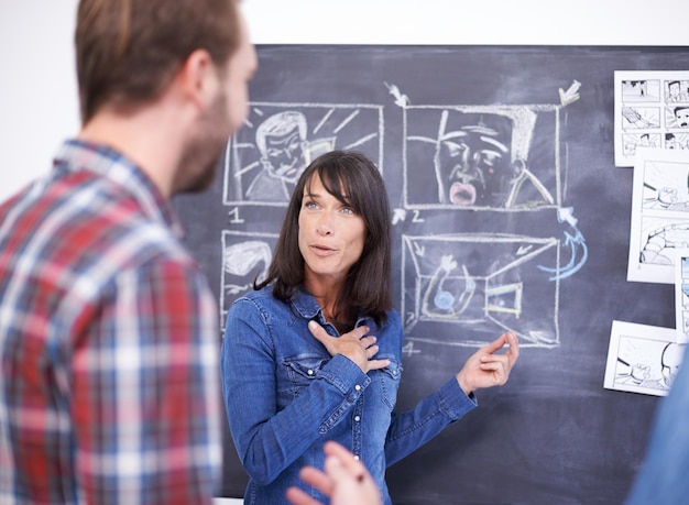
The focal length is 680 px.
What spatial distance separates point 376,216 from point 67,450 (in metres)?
1.13

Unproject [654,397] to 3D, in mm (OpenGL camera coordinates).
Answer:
(893, -419, -1954)

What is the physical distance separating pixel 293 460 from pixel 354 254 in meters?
0.53

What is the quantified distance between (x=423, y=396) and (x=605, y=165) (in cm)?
87

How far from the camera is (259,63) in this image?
212 cm

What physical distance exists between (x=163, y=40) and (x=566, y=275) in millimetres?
1554

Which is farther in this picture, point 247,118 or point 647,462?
point 247,118

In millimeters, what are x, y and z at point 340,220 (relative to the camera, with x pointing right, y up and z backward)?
(-9, 78, -1663)

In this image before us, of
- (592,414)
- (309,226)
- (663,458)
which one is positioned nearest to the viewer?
(663,458)

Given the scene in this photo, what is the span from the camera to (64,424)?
0.66 metres

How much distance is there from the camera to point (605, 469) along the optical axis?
6.45ft

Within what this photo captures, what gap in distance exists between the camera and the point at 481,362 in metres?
1.82

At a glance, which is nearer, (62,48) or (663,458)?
(663,458)

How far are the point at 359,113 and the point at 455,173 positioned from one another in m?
0.34

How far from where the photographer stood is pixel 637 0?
2.00 m

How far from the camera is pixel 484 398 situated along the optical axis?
2.02m

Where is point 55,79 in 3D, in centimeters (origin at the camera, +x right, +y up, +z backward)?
(-97, 58, -227)

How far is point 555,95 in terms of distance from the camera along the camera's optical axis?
79.0 inches

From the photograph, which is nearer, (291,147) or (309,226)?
(309,226)

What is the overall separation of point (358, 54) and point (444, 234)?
0.61m

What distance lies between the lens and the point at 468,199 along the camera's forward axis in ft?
6.64

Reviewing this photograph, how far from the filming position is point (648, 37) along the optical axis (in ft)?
6.59

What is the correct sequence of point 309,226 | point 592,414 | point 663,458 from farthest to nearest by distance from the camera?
point 592,414, point 309,226, point 663,458
